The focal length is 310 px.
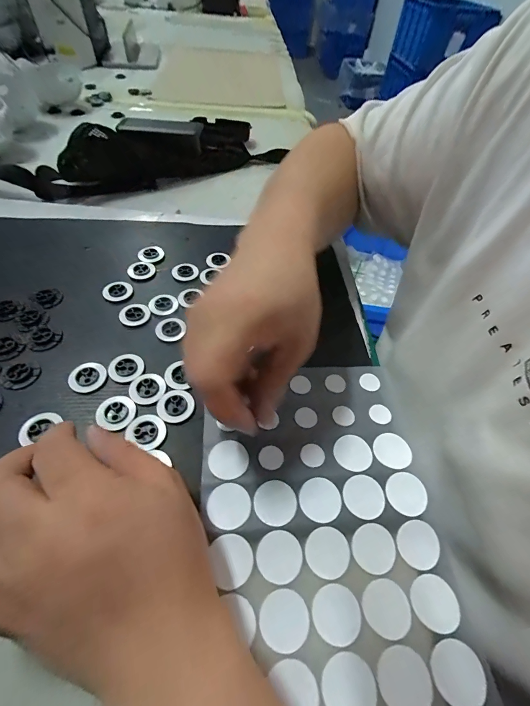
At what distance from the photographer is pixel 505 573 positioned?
19.1cm

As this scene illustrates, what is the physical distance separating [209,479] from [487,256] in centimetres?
24.6

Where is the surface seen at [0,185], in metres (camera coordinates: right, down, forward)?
(-0.361, -0.229, 0.428)

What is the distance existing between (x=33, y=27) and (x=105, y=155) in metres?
0.814

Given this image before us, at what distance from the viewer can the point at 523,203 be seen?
19.2cm

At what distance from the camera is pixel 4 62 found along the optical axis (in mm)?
625

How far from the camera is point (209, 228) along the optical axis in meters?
0.409

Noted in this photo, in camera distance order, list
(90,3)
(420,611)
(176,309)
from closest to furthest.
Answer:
(420,611)
(176,309)
(90,3)

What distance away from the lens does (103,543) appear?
0.445 feet

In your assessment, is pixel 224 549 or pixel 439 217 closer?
pixel 224 549

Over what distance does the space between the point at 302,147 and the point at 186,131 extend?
0.284 meters

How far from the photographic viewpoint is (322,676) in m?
0.167

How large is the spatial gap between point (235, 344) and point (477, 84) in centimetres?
25.1

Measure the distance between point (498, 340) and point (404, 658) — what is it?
200 millimetres

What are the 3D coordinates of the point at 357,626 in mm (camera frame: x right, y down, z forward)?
(53, 157, 180)

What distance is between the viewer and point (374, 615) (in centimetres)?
18.5

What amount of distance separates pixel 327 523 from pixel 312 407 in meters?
0.084

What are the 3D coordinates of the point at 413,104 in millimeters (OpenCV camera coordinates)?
(123, -206, 260)

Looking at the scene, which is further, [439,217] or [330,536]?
[439,217]

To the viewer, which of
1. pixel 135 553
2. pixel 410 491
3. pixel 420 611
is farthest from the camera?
pixel 410 491

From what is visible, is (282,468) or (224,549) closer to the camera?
(224,549)

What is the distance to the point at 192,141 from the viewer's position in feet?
1.631

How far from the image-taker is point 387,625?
0.598 ft
